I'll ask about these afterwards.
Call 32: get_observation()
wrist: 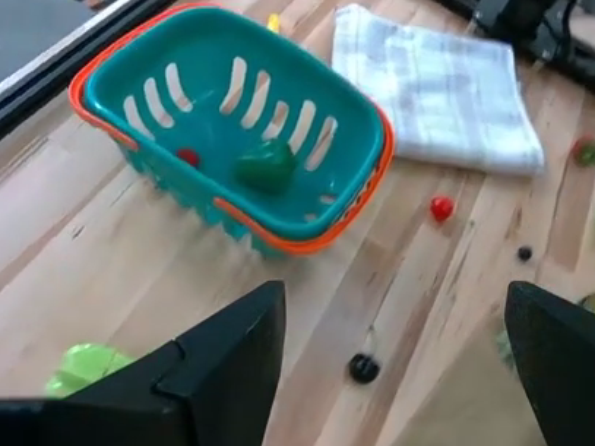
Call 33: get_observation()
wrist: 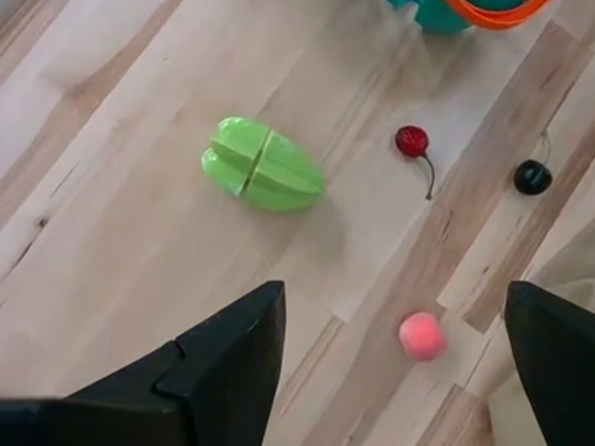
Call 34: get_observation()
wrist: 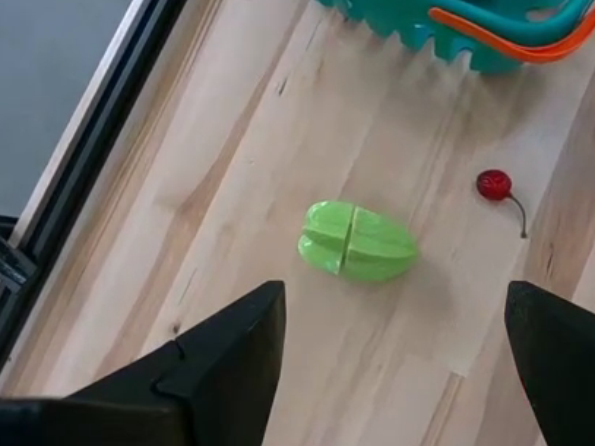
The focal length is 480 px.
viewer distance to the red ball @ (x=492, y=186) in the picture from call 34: 31.6cm
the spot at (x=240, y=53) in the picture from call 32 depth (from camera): 45.3cm
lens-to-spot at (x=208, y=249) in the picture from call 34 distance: 36.9cm
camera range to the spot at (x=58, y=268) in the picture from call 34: 39.6cm
